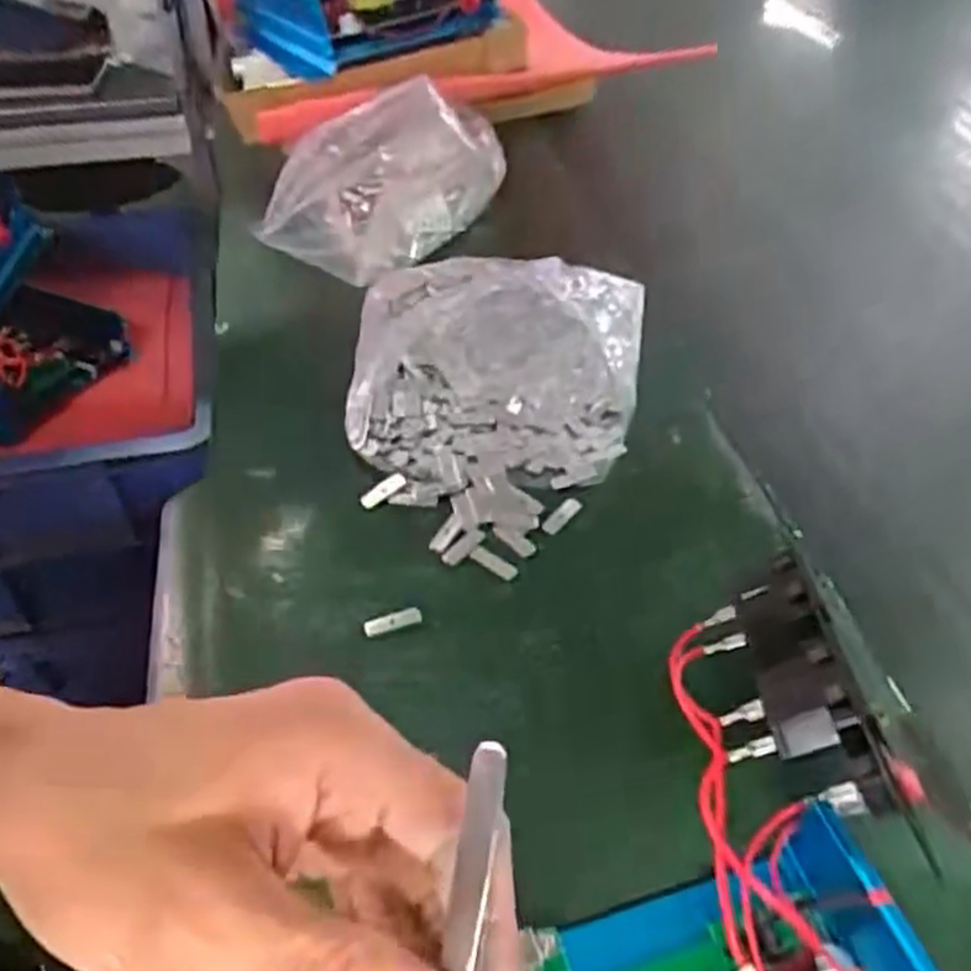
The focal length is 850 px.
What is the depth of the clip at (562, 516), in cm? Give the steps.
Edge pixels: (545, 533), (578, 499)
Real size ~ 2.4 cm
Apparent size = sqrt((578 - 545)**2 + (533 - 499)**2) = 47 px
Depth = focal length * real size / apparent size = 850 * 2.4 / 47 = 43.4 cm
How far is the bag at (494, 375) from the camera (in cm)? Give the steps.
Edge pixels: (351, 377), (637, 375)
Real size ~ 16.5 cm
Apparent size = sqrt((637 - 351)**2 + (377 - 375)**2) = 286 px
Depth = focal length * real size / apparent size = 850 * 16.5 / 286 = 49.0 cm
